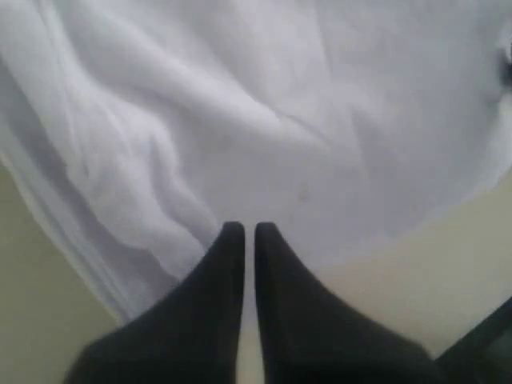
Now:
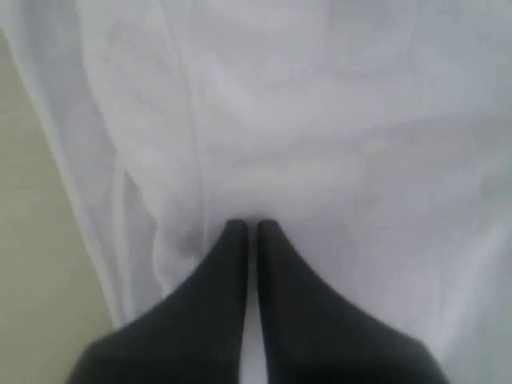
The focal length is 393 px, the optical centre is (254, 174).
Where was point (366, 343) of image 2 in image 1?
on the gripper
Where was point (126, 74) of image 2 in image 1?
out of view
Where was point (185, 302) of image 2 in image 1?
on the gripper
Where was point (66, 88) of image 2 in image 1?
out of view
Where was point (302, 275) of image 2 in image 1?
on the gripper
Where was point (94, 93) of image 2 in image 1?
out of view
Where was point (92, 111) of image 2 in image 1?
out of view
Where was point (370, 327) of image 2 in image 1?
on the gripper
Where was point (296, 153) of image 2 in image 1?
out of view
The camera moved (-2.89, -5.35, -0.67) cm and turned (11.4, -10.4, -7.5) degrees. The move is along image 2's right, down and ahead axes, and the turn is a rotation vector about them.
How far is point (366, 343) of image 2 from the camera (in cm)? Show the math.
Same point in image 1: it moves with the camera, so can't triangulate
Depth by eye ~ 6.6 cm
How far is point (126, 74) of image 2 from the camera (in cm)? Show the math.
Same point in image 1: out of view, so can't triangulate
Depth by eye ~ 12.9 cm
